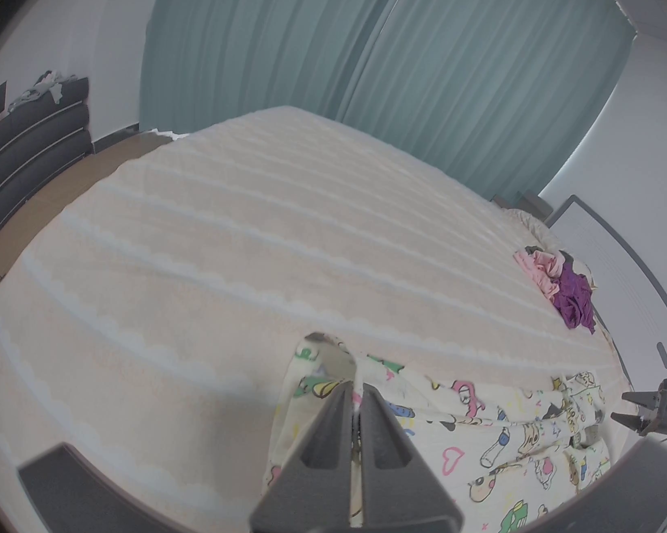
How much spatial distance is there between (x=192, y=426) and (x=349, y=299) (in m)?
0.17

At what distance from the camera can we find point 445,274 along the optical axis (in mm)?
305

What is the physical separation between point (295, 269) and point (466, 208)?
0.71 meters

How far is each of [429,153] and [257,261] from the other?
1.51 m

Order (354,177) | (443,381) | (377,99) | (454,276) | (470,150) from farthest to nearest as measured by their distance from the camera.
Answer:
(470,150) > (377,99) > (354,177) > (454,276) > (443,381)

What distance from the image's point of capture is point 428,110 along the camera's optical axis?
108.5cm

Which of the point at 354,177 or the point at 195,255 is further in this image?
the point at 354,177

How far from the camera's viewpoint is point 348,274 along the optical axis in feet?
0.77

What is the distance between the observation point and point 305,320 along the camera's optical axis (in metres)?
0.18

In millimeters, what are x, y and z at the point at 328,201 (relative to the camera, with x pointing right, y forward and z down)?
(-9, 336, -105)

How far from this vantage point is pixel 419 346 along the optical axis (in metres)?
0.20

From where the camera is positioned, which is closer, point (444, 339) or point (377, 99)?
point (444, 339)

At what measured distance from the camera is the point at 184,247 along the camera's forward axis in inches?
7.49

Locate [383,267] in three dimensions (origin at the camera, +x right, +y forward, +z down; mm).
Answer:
(64, 265, 1)

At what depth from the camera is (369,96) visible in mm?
1086

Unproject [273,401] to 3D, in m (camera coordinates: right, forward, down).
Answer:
(-0.043, 0.127, 0.092)

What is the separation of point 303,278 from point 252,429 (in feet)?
0.46

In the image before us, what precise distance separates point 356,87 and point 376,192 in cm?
110.8

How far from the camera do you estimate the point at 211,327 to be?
0.15 meters

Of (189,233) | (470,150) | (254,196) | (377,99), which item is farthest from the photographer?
(470,150)

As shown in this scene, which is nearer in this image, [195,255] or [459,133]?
[195,255]

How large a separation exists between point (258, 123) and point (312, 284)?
62.0 centimetres

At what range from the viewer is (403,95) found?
3.453ft
